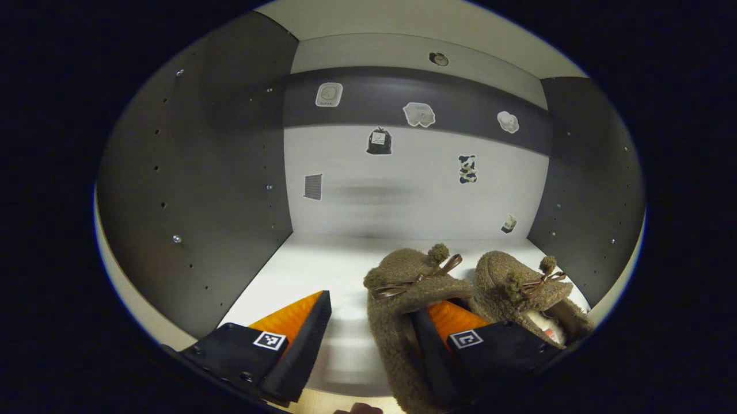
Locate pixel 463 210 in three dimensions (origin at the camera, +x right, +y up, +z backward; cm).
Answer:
(16.7, -0.1, -29.4)

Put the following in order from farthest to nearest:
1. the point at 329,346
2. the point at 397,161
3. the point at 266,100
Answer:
the point at 397,161 → the point at 266,100 → the point at 329,346

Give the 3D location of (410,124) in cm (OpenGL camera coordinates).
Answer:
(6.3, 14.3, -23.9)

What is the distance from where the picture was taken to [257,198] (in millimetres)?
205

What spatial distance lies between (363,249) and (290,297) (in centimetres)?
14.1

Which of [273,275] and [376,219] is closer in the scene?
[273,275]

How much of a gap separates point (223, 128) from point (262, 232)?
159 mm

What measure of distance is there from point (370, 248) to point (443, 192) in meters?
0.157

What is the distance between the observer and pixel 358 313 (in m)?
0.163

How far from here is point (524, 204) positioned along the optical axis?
272 mm

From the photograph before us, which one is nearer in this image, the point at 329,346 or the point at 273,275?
the point at 329,346

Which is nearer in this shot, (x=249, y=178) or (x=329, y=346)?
(x=329, y=346)

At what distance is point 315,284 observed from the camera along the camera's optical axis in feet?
0.656

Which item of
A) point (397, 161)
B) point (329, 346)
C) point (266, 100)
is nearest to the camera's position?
point (329, 346)

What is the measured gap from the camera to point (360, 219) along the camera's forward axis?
311 millimetres

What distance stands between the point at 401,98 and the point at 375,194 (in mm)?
176

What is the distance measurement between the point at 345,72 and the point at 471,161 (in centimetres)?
25.6

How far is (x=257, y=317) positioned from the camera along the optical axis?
0.137m

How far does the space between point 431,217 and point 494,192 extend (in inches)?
5.06

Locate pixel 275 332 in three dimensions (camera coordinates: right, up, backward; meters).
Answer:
(-0.051, -0.076, -0.070)

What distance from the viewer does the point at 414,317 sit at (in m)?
0.097

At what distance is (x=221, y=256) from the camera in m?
0.137

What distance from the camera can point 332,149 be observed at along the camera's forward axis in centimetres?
25.9
